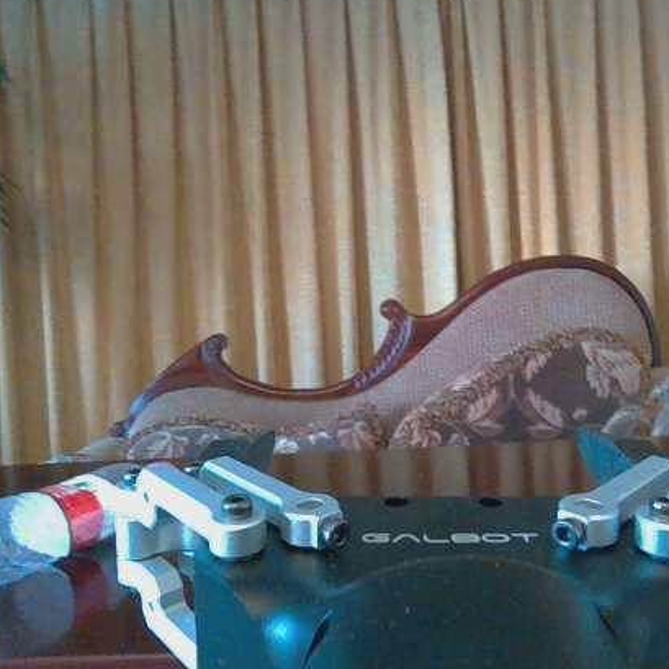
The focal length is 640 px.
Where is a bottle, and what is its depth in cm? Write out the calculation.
Pixel: (2, 538)
Edges: (27, 493), (50, 563)
Size in the image = √((50 - 27)² + (563 - 493)²) = 74 px
Physical size ≈ 5.6 cm
Distance = focal length · physical size / size in the image = 640 · 5.6 / 74 = 48.4 cm
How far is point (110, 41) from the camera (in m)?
2.550
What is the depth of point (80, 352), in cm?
257.0
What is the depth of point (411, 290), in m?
2.526
